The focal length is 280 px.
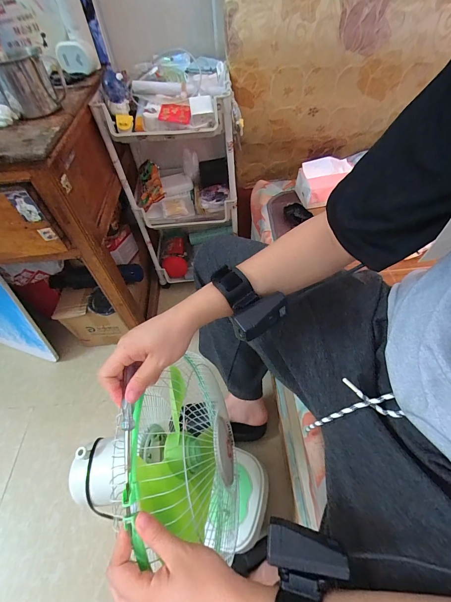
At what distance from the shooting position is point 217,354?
0.662 meters

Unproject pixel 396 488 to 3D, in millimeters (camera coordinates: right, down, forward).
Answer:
(183, 199, 299)

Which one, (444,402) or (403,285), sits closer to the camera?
(444,402)

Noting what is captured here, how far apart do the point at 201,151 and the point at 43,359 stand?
2.757ft

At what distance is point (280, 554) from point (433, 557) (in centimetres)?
14.5

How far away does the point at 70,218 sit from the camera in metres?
0.509

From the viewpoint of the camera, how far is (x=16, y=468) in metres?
0.747

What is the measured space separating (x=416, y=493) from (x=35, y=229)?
2.154 ft

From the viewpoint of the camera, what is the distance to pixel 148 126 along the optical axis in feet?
2.042

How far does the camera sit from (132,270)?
844mm

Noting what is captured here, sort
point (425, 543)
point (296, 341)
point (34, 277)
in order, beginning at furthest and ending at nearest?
1. point (34, 277)
2. point (296, 341)
3. point (425, 543)

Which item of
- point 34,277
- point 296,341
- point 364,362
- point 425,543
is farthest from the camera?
point 34,277

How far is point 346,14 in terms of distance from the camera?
0.592m

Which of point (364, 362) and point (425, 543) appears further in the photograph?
point (364, 362)

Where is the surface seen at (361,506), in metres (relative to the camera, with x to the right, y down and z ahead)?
(0.147, 0.222, 0.304)

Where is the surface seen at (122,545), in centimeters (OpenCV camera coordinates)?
(-9.6, 22.8, 26.2)

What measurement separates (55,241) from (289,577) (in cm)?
58.6

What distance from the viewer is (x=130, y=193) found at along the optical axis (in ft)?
2.452

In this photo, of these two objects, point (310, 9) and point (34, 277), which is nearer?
point (310, 9)

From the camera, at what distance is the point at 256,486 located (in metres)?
0.598

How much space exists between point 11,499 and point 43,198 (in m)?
0.744

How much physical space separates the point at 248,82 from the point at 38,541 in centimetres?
117.3

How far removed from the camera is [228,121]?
0.622m
